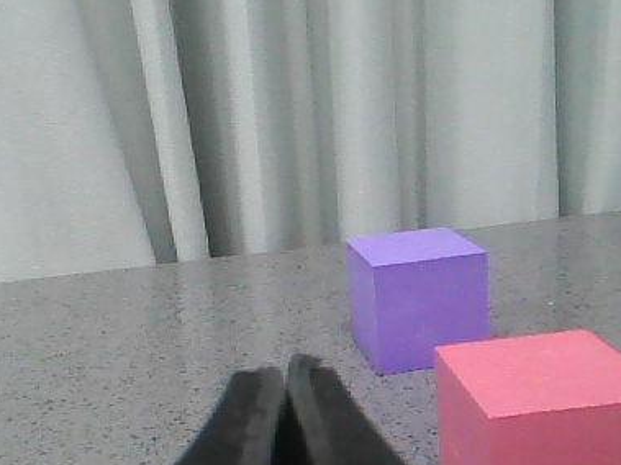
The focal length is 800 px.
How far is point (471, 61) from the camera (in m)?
0.672
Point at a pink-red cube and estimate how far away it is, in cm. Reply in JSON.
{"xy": [559, 434], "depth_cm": 24.7}
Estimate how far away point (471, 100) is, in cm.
68.2
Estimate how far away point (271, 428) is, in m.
0.101
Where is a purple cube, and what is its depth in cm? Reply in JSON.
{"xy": [417, 280], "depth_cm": 41.0}
